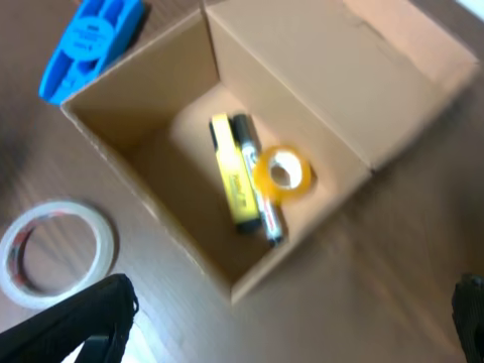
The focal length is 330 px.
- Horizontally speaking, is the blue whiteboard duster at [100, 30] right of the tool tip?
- No.
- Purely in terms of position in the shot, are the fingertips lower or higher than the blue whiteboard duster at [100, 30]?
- Lower.
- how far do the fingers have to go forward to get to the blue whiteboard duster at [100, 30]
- 29.8 centimeters.
